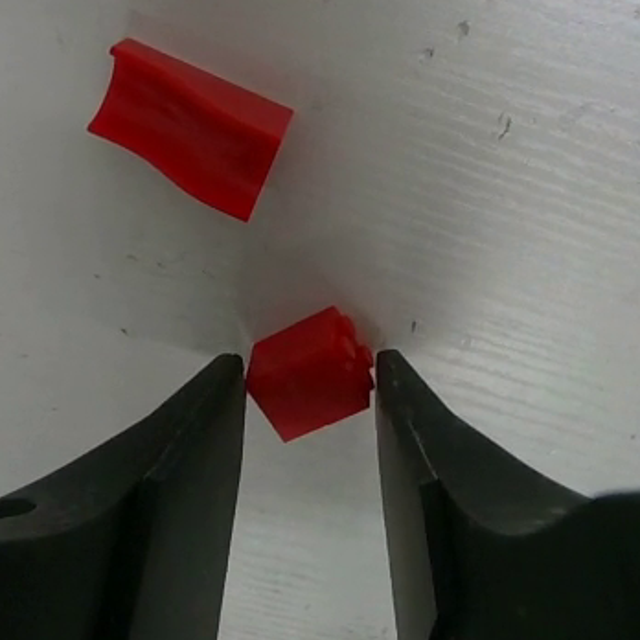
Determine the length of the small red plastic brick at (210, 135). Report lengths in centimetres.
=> 3.1 centimetres
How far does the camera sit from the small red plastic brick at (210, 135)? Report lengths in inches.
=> 4.7 inches
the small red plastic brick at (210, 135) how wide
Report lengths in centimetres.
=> 1.9 centimetres
